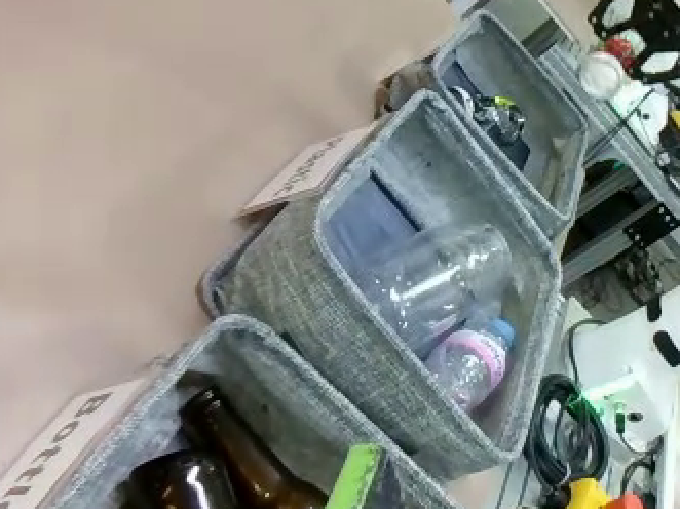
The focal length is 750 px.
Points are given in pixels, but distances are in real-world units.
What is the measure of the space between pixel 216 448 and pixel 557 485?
1.839 ft

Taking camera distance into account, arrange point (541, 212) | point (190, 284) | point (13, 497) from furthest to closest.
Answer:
point (541, 212)
point (190, 284)
point (13, 497)

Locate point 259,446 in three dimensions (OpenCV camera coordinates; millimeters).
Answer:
(-50, 115, 438)

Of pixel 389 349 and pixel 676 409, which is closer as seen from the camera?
pixel 389 349

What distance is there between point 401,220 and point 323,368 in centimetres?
25.3

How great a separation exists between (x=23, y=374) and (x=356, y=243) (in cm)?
31.6

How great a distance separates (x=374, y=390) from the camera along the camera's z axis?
1.523ft

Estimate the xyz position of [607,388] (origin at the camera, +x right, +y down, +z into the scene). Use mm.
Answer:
(358, 185, 953)

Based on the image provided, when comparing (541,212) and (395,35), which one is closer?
(541,212)

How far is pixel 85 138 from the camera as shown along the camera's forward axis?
0.502 m

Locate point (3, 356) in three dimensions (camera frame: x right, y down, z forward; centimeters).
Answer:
(-19.1, 5.6, 38.9)

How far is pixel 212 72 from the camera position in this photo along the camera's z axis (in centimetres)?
62.8

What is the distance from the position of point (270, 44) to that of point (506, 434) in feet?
1.403

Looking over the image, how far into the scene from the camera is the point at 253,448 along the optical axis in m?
0.435

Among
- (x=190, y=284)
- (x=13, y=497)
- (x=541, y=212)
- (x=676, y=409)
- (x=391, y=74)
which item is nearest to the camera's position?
(x=13, y=497)

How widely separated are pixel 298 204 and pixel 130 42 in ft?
0.735

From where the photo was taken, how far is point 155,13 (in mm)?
612

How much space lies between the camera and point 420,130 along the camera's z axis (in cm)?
67.7

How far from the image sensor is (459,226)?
0.696 metres

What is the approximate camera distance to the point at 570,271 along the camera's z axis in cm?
214.1

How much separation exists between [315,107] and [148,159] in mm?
218

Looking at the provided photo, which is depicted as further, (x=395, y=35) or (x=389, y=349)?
(x=395, y=35)

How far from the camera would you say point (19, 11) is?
0.511 metres
